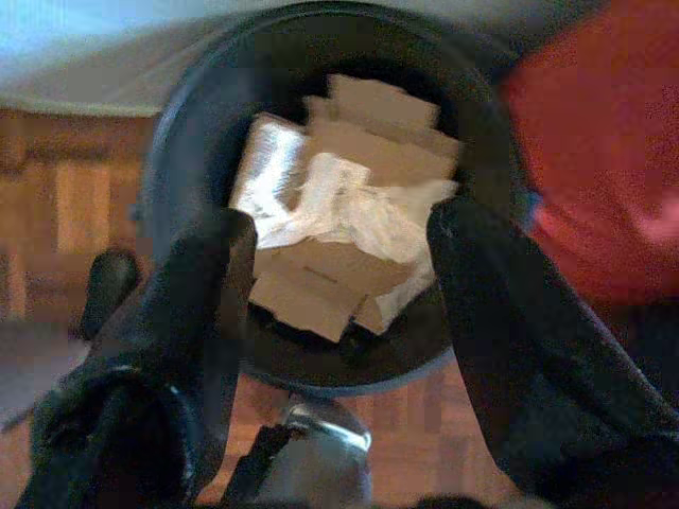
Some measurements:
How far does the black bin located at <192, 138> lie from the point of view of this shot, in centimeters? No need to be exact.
35 centimeters

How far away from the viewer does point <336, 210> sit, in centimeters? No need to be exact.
45 centimeters

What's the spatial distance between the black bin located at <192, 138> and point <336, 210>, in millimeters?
164 millimeters

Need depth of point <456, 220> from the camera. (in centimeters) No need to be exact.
8 centimeters

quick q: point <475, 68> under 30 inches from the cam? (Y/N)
Y

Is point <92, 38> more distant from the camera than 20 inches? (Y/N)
N

